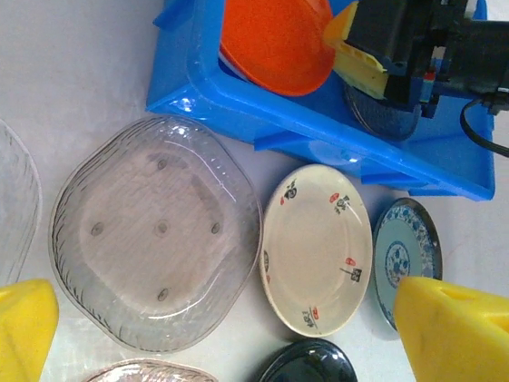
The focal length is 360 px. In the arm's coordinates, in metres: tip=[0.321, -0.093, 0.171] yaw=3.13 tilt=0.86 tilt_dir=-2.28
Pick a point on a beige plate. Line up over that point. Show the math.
Beige plate: at (316, 257)
Spot straight below the gripper: (74, 257)
Offset right in the image ≈ 0.217 m
Offset up in the image ≈ -0.012 m
Image right, in the arm's axes = (cos(yaw), sin(yaw)) = (cos(3.13), sin(3.13)) = (-1.000, 0.012)
Image up, in the arm's axes = (-sin(yaw), cos(yaw)) = (-0.012, -1.000)
Move = offset right · image right + offset up · image up = 0.217 · (-1.000, 0.012) + (-0.012) · (-0.012, -1.000) = (-0.217, 0.015) m
New position = tip + move = (0.321, -0.093) + (-0.217, 0.015) = (0.104, -0.078) m
Distance to move = √((-0.217)² + 0.015²) = 0.218 m
Lined up before moving (within 0.02 m)? 0.218 ≥ 0.02, so no
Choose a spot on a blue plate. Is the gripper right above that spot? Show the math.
Blue plate: at (406, 246)
Spot straight below the gripper: (74, 257)
Offset right in the image ≈ 0.383 m
Offset up in the image ≈ -0.011 m (measured in the arm's xy plane; from this camera angle, the point appears above the landing spot)
Image right, in the arm's axes = (cos(yaw), sin(yaw)) = (cos(3.13), sin(3.13)) = (-1.000, 0.012)
Image up, in the arm's axes = (-sin(yaw), cos(yaw)) = (-0.012, -1.000)
Move = offset right · image right + offset up · image up = 0.383 · (-1.000, 0.012) + (-0.011) · (-0.012, -1.000) = (-0.383, 0.016) m
New position = tip + move = (0.321, -0.093) + (-0.383, 0.016) = (-0.062, -0.077) m
Distance to move = √((-0.383)² + 0.016²) = 0.383 m
Lined up (within 0.02 m)? 0.383 ≥ 0.02, so no
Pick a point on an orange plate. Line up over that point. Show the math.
Orange plate: at (278, 12)
Spot straight below the gripper: (74, 257)
Offset right in the image ≈ 0.156 m
Offset up in the image ≈ 0.204 m
Image right, in the arm's axes = (cos(yaw), sin(yaw)) = (cos(3.13), sin(3.13)) = (-1.000, 0.012)
Image up, in the arm's axes = (-sin(yaw), cos(yaw)) = (-0.012, -1.000)
Move = offset right · image right + offset up · image up = 0.156 · (-1.000, 0.012) + 0.204 · (-0.012, -1.000) = (-0.158, -0.202) m
New position = tip + move = (0.321, -0.093) + (-0.158, -0.202) = (0.163, -0.295) m
Distance to move = √((-0.158)² + (-0.202)²) = 0.256 m
Lined up before moving (within 0.02 m)? 0.256 ≥ 0.02, so no
